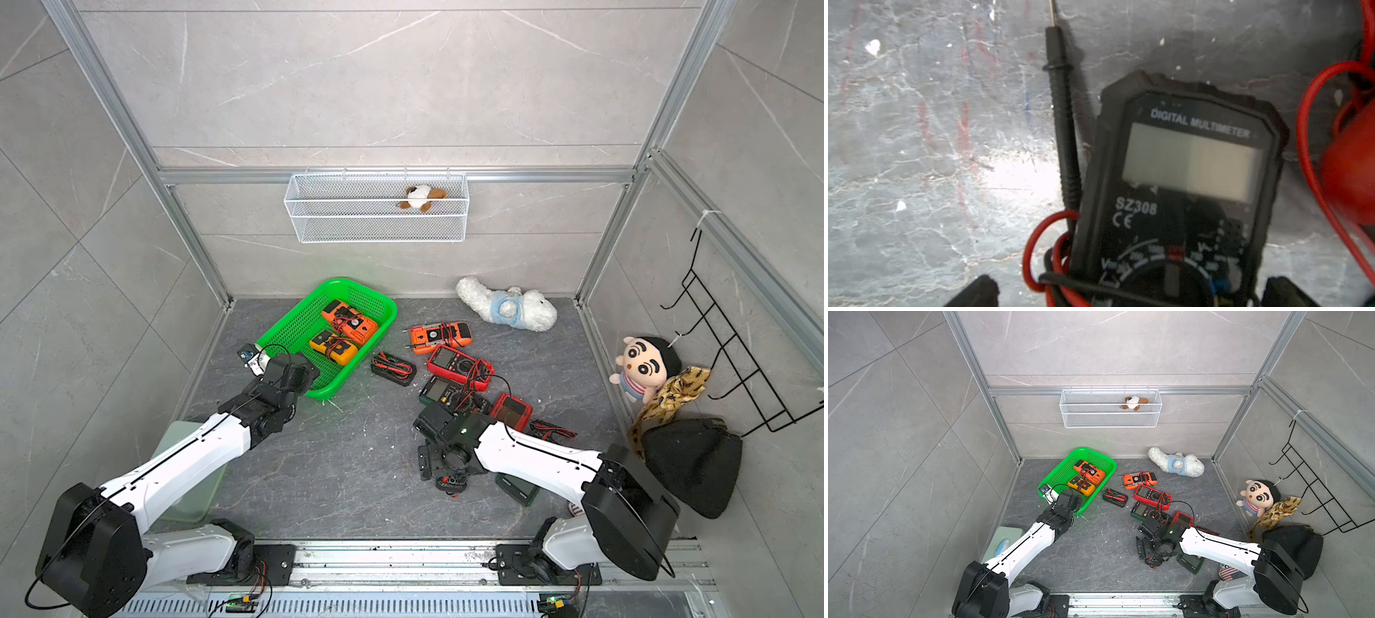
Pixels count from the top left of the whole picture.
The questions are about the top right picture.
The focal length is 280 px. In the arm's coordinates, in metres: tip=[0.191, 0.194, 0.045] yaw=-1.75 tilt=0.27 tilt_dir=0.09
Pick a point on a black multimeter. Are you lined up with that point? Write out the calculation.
Black multimeter: at (1187, 160)
Going straight down, the gripper lands at: (1138, 287)
Error right in the picture ≈ 0.015 m
Error up in the picture ≈ 0.043 m
Picture right, in the arm's axes = (cos(yaw), sin(yaw)) = (cos(-1.75), sin(-1.75)) = (-0.178, -0.984)
Picture up, in the arm's axes = (-sin(yaw), cos(yaw)) = (0.984, -0.178)
Move = error right × picture right + error up × picture up = 0.015 × (-0.178, -0.984) + 0.043 × (0.984, -0.178) = (0.040, -0.022) m
Goal = tip + move = (0.191, 0.194) + (0.040, -0.022) = (0.231, 0.172) m
Length of the move = √(0.040² + (-0.022)²) = 0.046 m
Lined up (within 0.02 m)? 0.046 ≥ 0.02, so no
